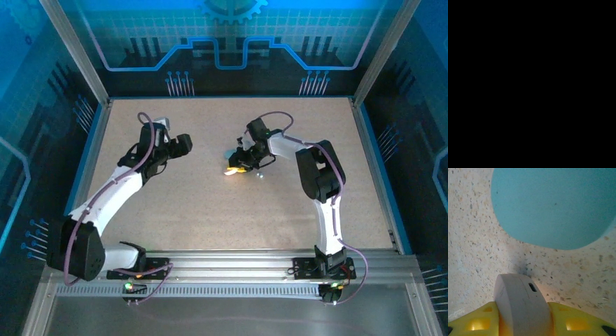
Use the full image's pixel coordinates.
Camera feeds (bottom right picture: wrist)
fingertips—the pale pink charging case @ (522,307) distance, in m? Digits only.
0.021

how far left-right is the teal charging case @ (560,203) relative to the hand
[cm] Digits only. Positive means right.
1.1

